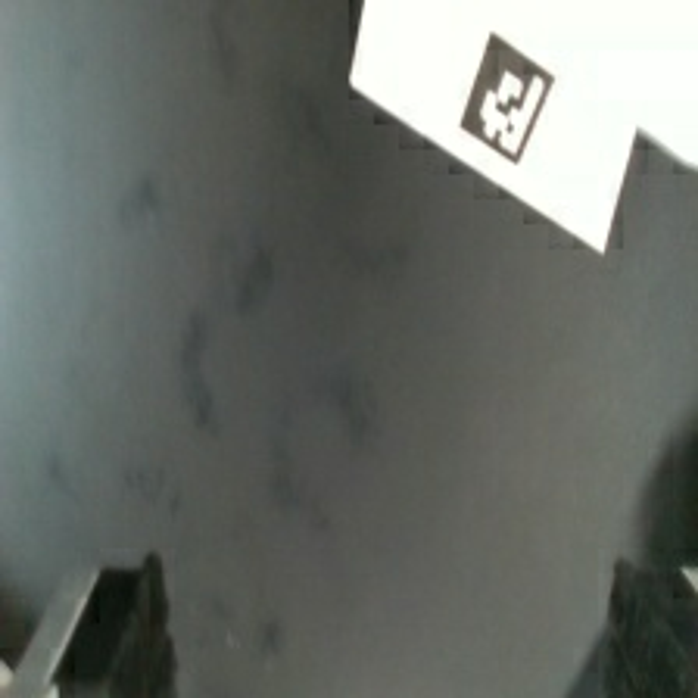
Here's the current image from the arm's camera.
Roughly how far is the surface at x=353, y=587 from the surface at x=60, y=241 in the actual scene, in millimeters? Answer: Roughly 121 millimeters in a straight line.
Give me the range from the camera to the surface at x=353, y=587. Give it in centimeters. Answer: Looks like 18.3 centimeters.
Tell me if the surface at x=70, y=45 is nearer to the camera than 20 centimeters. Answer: Yes
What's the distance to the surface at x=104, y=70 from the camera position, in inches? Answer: 6.1 inches.
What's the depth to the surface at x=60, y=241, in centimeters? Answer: That's 16.2 centimeters.
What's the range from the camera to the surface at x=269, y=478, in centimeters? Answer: Around 17.6 centimeters.
